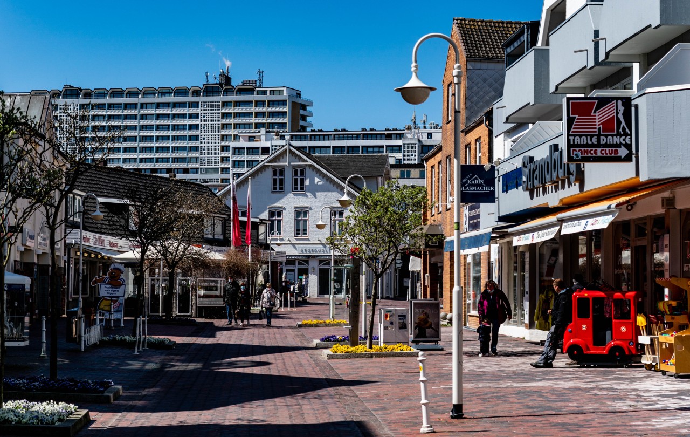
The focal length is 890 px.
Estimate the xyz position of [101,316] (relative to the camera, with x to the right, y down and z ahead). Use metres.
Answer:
(-7.61, 3.07, 27.95)

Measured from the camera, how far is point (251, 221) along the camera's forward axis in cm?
6575

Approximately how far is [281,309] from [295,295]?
3.18 metres

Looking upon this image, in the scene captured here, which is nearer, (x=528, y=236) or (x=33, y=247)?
(x=528, y=236)

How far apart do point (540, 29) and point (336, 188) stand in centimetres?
4467

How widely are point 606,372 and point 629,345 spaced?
43.5 inches

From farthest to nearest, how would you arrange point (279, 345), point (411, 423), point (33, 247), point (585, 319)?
point (33, 247), point (279, 345), point (585, 319), point (411, 423)

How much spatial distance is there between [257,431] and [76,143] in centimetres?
767

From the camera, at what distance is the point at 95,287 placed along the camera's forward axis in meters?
43.2

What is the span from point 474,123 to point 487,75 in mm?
2608

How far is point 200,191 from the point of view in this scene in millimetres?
61500

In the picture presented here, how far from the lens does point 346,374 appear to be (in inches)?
682

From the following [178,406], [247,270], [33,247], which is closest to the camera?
[178,406]

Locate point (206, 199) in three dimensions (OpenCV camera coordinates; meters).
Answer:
(-7.20, -0.99, 46.41)

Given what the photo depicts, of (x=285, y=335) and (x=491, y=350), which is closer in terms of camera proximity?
(x=491, y=350)

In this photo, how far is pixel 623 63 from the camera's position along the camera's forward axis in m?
18.5

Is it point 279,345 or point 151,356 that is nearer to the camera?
point 151,356

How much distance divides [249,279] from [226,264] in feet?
12.3

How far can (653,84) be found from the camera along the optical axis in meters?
15.2

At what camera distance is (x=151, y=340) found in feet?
77.9

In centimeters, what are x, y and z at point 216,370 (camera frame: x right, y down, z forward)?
(-266, 314, 1848)

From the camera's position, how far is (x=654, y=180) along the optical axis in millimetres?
15141

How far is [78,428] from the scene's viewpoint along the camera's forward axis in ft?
34.4
